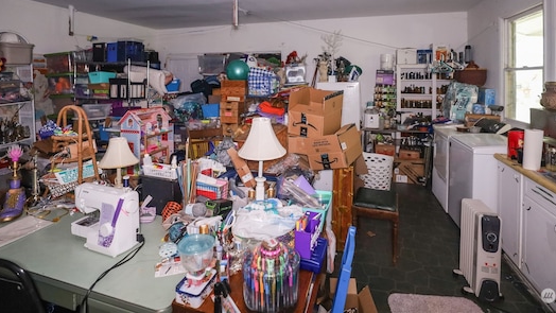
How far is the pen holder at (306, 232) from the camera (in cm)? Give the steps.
Endpoints: (310, 211), (303, 259)
Actual size ~ 22.5 cm
Size in the image = sqrt((310 - 303)**2 + (259 - 211)**2) = 49 px
Focal length ~ 310 px
Distance from the camera = focal length * actual size / size in the image = 310 * 22.5 / 49 = 142.3 cm
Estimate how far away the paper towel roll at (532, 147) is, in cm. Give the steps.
Endpoints: (534, 128), (531, 170)
Actual size ~ 31.1 cm
Size in the image = sqrt((534 - 531)**2 + (170 - 128)**2) = 42 px
Distance from the camera = focal length * actual size / size in the image = 310 * 31.1 / 42 = 229.5 cm
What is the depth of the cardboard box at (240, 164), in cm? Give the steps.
Endpoints: (230, 147), (253, 187)
Actual size ~ 32.9 cm
Size in the image = sqrt((253 - 230)**2 + (187 - 147)**2) = 46 px
Distance from the camera = focal length * actual size / size in the image = 310 * 32.9 / 46 = 221.7 cm
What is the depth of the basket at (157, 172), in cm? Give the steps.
Endpoints: (142, 168), (176, 173)
Actual size ~ 22.3 cm
Size in the image = sqrt((176 - 142)**2 + (173 - 168)**2) = 34 px
Distance from the camera = focal length * actual size / size in the image = 310 * 22.3 / 34 = 203.3 cm
